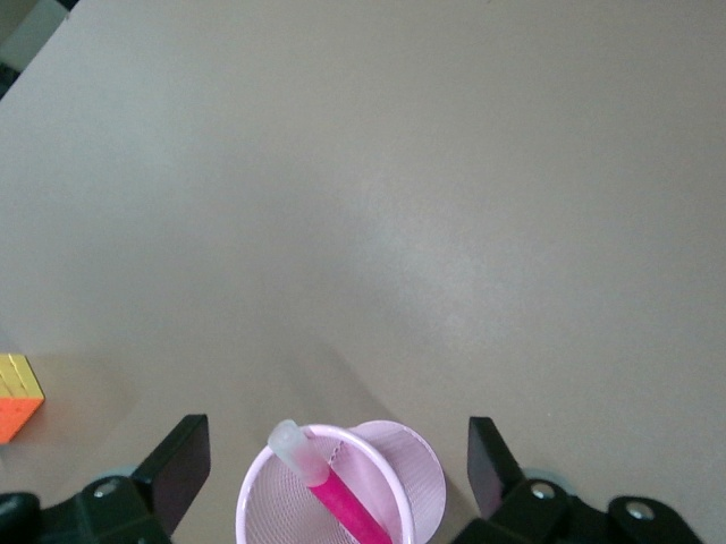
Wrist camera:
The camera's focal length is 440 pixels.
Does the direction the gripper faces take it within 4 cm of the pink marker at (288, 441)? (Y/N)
Y
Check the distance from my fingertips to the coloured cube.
about 38.4 cm
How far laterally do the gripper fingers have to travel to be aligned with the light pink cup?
right 1.8 cm
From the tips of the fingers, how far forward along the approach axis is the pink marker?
about 3.0 cm
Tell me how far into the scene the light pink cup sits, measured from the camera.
about 19.8 cm
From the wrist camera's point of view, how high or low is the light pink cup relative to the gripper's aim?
down 2.4 cm
